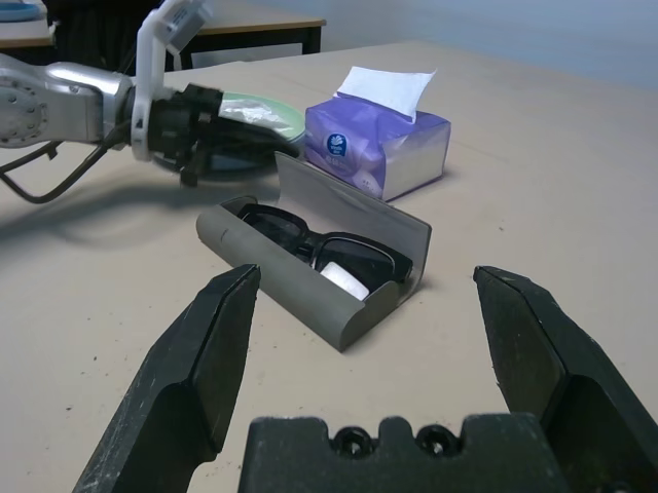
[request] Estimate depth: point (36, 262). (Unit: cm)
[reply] 27.2cm
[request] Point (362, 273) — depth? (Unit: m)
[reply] 0.259m
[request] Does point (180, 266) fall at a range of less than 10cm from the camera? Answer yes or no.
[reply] no
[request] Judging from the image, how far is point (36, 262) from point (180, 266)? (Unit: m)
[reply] 0.097m
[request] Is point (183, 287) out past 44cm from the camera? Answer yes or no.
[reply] no
